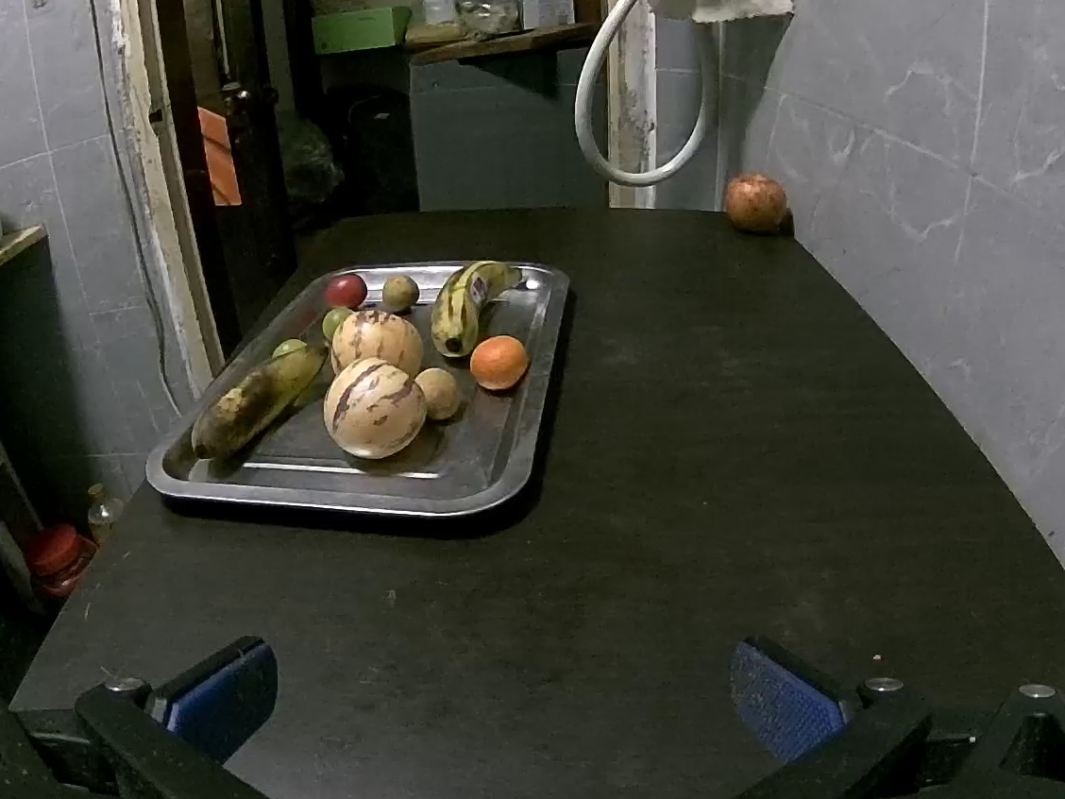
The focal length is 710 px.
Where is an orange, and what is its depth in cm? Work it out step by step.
Location: (497, 363)
Edge pixels: (478, 384), (520, 342)
Size in pixels = √((520 - 478)² + (384 - 342)²) = 59 px
Real size ≈ 3.4 cm
Distance = focal length × real size / size in pixels = 710 × 3.4 / 59 = 40.9 cm
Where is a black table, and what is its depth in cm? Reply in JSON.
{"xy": [684, 530], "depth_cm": 30.8}
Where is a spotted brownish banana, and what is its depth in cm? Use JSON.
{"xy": [256, 399], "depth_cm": 37.7}
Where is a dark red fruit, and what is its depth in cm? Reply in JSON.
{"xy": [343, 289], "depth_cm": 51.0}
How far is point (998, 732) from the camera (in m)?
0.069
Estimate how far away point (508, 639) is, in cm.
26.3
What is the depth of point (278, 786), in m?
0.212
